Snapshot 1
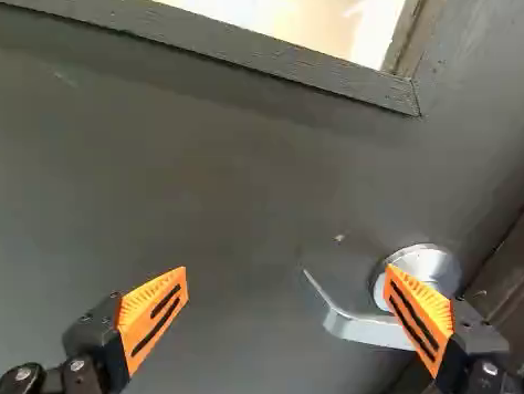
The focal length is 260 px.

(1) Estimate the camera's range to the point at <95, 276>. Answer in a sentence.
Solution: I'd say 24.8 centimetres.
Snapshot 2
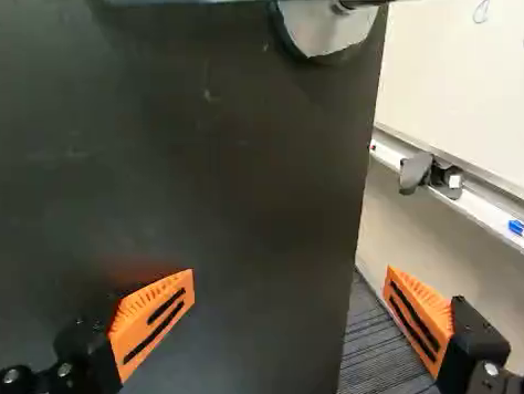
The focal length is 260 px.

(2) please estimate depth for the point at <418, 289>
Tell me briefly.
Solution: Close to 13.8 centimetres.
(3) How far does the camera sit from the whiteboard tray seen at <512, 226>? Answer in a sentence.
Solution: It's 41.6 centimetres away.
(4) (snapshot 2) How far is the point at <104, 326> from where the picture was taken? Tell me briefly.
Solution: 12.2 centimetres.
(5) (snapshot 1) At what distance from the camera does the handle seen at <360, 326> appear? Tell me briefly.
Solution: 18.3 centimetres, roughly.
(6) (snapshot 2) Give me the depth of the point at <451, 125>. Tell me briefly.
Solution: 54.3 centimetres or so.
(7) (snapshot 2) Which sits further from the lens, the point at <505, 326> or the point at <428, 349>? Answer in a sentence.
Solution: My answer is the point at <505, 326>.
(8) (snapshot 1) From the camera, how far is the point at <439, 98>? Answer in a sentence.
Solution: I'd estimate 19.1 centimetres.
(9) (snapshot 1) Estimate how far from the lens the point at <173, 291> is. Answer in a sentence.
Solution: The depth is 16.7 centimetres.
